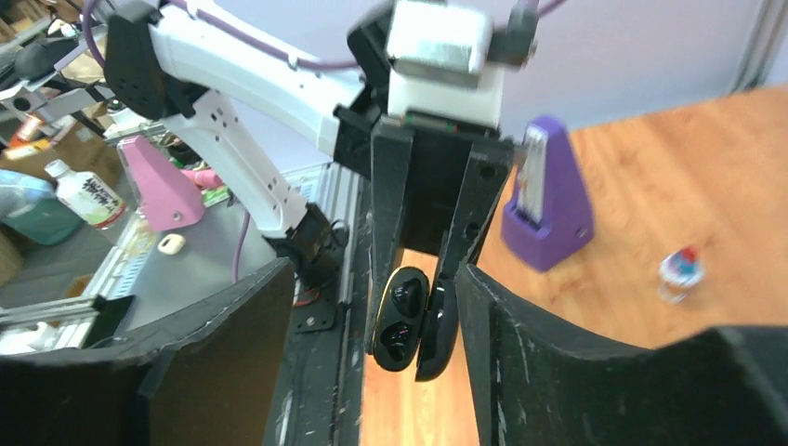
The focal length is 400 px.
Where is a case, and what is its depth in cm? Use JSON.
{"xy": [400, 320], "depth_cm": 19.7}
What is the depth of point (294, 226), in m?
0.538
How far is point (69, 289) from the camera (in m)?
2.256
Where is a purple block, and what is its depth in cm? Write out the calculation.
Location: (549, 200)
Opposite edges: (507, 204), (582, 181)
Size in pixels = sqrt((582 - 507)^2 + (204 - 181)^2) = 78 px
True size: about 10.2 cm
Depth = focal length * true size / size in pixels = 400 * 10.2 / 78 = 52.3 cm
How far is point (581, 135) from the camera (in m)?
0.712
